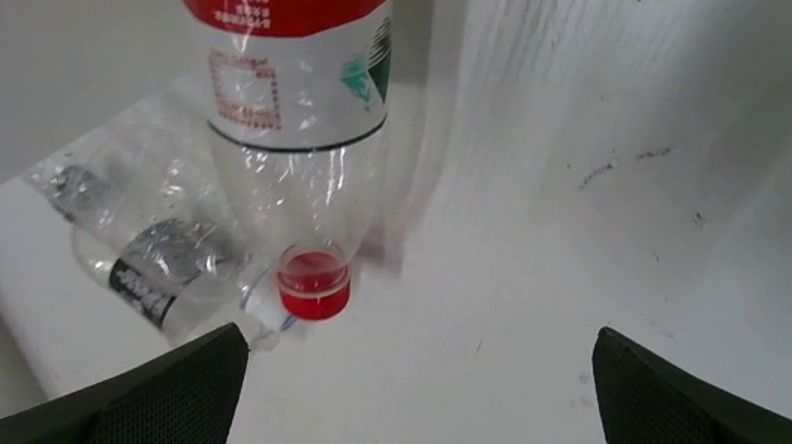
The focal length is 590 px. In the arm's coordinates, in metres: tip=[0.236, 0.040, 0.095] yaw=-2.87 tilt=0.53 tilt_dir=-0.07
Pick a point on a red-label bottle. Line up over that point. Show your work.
Red-label bottle: pixel (286, 57)
Going straight down, the gripper lands at: (550, 175)
Error right in the picture ≈ -0.062 m
Error up in the picture ≈ 0.049 m
Picture right, in the arm's axes = (cos(yaw), sin(yaw)) = (cos(-2.87), sin(-2.87)) = (-0.963, -0.268)
Picture up, in the arm's axes = (-sin(yaw), cos(yaw)) = (0.268, -0.963)
Move = error right × picture right + error up × picture up = -0.062 × (-0.963, -0.268) + 0.049 × (0.268, -0.963) = (0.073, -0.031) m
New position = tip + move = (0.236, 0.040) + (0.073, -0.031) = (0.309, 0.009) m
Distance to move = √(0.073² + (-0.031)²) = 0.079 m
Already lined up (within 0.02 m)? 0.079 ≥ 0.02, so no
